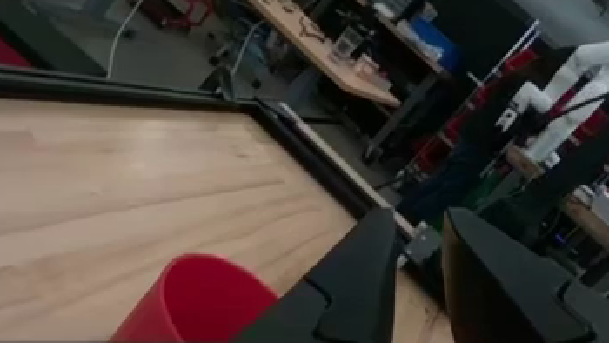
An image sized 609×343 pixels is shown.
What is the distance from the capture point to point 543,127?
2315 millimetres

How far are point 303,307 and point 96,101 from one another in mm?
549

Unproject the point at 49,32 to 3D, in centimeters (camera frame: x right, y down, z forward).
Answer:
(-79.0, -43.8, 183.8)

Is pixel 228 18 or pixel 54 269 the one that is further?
pixel 228 18

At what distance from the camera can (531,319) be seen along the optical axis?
62mm

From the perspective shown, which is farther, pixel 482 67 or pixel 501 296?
pixel 482 67

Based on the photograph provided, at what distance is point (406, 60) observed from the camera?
13.628 feet

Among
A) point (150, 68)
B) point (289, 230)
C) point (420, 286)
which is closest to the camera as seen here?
point (289, 230)

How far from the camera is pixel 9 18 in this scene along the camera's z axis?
68.64 inches

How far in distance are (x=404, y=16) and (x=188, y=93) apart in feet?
13.294

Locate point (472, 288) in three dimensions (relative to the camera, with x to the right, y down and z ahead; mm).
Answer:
(25, 17, 82)

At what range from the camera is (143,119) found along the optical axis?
1.992 feet

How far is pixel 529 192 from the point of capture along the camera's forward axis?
0.710 meters

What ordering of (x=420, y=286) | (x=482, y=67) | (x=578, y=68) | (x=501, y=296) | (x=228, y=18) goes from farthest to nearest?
(x=482, y=67) > (x=228, y=18) > (x=578, y=68) > (x=420, y=286) > (x=501, y=296)

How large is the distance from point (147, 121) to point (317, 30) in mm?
2138

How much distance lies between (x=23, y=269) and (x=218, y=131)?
0.380 meters

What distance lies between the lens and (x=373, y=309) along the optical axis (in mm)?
67

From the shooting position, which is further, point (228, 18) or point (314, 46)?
point (228, 18)

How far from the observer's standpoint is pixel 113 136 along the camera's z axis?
21.33 inches

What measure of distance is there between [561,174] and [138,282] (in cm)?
53.7

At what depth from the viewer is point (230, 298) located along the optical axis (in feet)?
1.055

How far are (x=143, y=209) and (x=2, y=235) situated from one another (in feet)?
0.417

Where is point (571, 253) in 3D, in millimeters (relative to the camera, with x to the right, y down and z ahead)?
(1265, 391, 2564)
